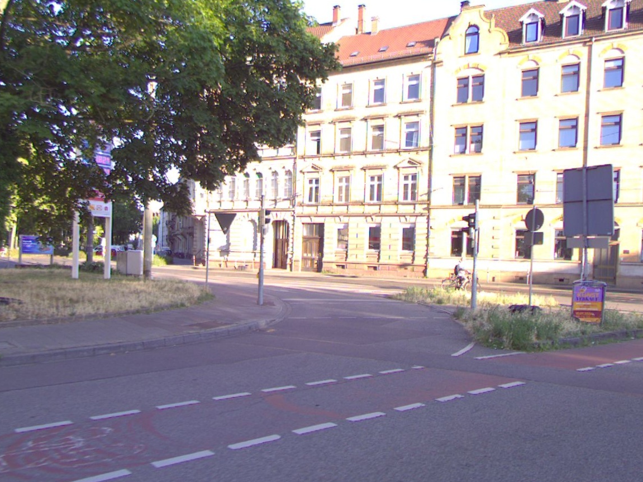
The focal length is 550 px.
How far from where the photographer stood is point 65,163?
16.2 meters

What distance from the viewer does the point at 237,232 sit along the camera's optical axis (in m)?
48.0

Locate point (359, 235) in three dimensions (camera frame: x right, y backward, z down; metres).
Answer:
(2.82, -43.23, -0.41)

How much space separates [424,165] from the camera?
41346mm

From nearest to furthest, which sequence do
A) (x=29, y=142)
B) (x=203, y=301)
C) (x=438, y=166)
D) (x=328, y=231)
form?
(x=29, y=142) → (x=203, y=301) → (x=438, y=166) → (x=328, y=231)

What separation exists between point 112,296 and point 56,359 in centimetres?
656

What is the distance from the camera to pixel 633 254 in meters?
35.7

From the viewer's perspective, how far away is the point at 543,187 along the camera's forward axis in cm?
3798

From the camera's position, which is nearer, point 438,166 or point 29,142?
point 29,142

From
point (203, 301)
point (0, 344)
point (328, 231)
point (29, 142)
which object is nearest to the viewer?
point (0, 344)

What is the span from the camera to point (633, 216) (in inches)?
1410

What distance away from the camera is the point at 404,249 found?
41800mm

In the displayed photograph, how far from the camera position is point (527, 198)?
3852cm

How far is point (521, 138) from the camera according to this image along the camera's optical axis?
38777 millimetres

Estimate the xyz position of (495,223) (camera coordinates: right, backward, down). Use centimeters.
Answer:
(1161, -3905, -108)

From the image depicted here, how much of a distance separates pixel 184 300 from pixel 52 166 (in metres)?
5.80

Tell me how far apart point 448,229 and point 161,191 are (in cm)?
2741

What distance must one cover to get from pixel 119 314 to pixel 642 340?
1125cm

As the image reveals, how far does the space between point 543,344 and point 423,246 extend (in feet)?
99.7

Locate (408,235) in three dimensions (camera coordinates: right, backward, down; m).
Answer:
(6.74, -45.00, -0.39)

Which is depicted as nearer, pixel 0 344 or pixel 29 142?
pixel 0 344

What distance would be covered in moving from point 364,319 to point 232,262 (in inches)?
1360

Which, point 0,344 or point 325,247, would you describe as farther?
point 325,247
